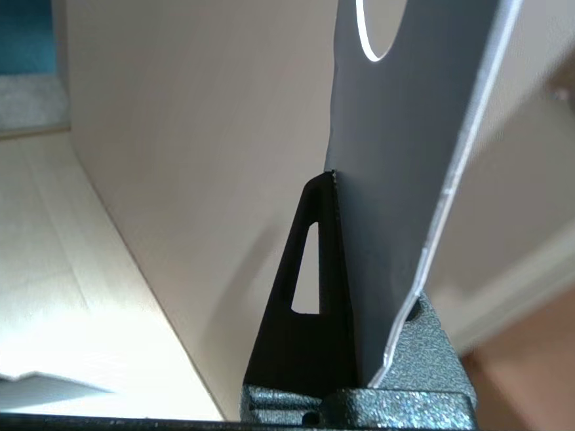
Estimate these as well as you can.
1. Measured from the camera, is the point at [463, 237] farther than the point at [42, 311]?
nope
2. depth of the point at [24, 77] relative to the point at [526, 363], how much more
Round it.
68 centimetres
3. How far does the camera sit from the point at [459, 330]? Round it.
36 centimetres
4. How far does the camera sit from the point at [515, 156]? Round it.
28 centimetres
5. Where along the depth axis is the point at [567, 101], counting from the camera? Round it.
24 centimetres
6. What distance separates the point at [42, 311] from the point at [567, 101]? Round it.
94 centimetres
